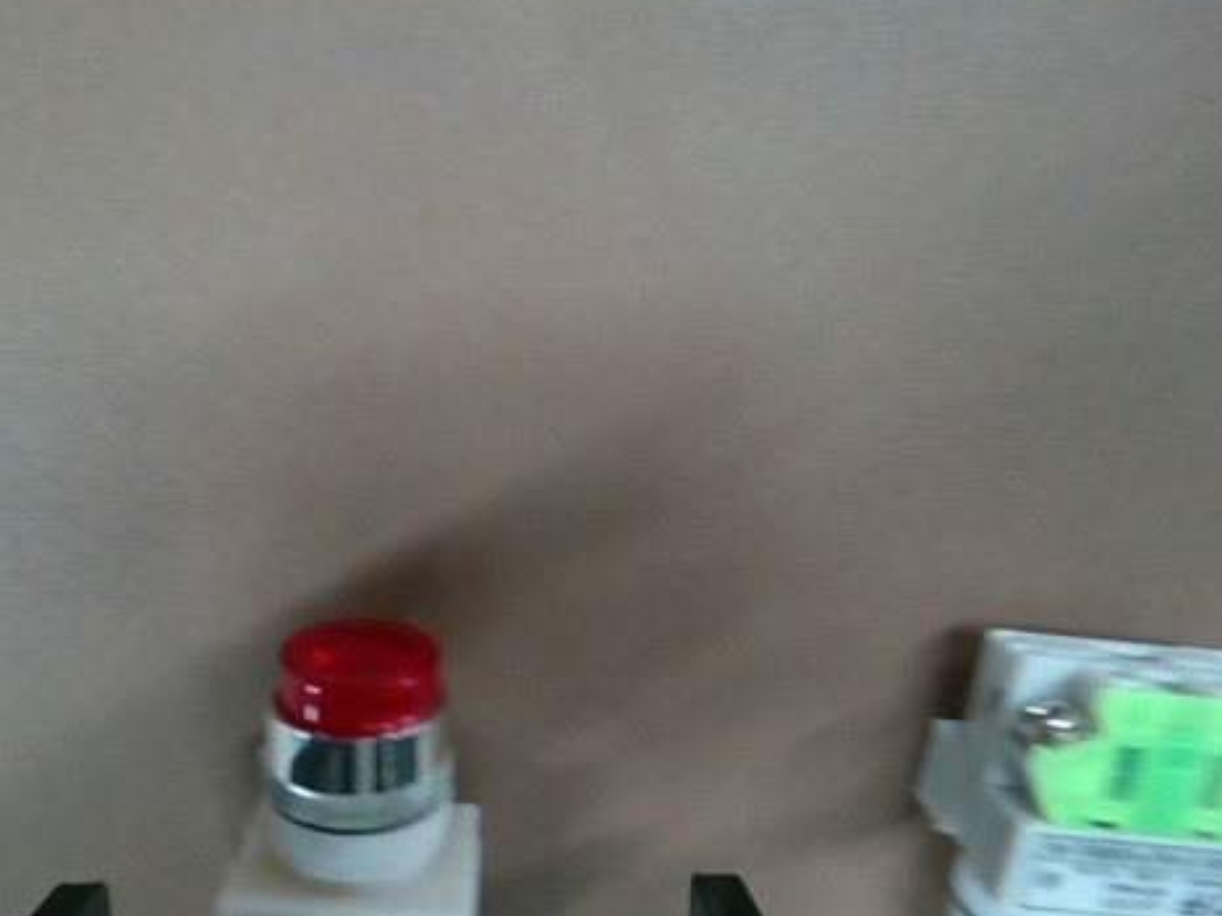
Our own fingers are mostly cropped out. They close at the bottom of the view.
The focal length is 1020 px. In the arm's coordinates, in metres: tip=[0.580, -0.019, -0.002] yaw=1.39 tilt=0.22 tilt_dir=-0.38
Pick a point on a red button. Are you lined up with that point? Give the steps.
Red button: pixel (349, 851)
Spot straight below the gripper: (405, 905)
Gap right in the picture: about -0.006 m
Gap up in the picture: about 0.020 m
Picture right, in the arm's axes = (cos(yaw), sin(yaw)) = (cos(1.39), sin(1.39)) = (0.180, 0.984)
Picture up, in the arm's axes = (-sin(yaw), cos(yaw)) = (-0.984, 0.180)
Move = gap right * picture right + gap up * picture up = -0.006 * (0.180, 0.984) + 0.020 * (-0.984, 0.180) = (-0.021, -0.002) m
Goal = tip + move = (0.580, -0.019) + (-0.021, -0.002) = (0.559, -0.021) m
Distance to move = sqrt((-0.021)^2 + (-0.002)^2) = 0.021 m
Lined up (within 0.02 m)? 0.021 >= 0.02, so no
